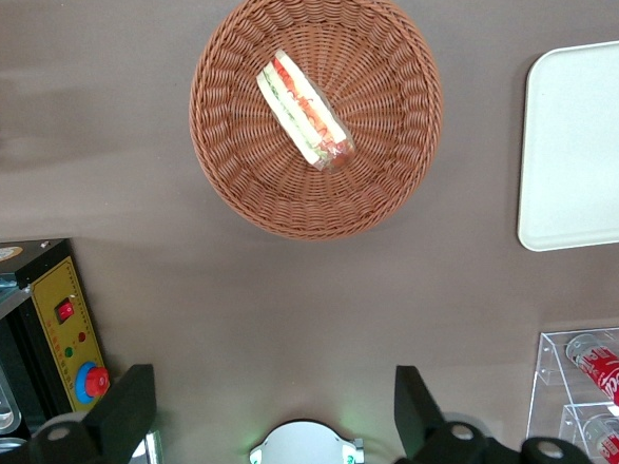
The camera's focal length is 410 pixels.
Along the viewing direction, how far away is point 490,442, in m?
0.106 metres
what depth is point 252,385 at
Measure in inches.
26.6 inches
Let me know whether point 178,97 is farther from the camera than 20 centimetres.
yes
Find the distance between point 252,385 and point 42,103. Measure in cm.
51.0 centimetres
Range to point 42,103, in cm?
52.1 centimetres
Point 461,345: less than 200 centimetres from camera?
yes
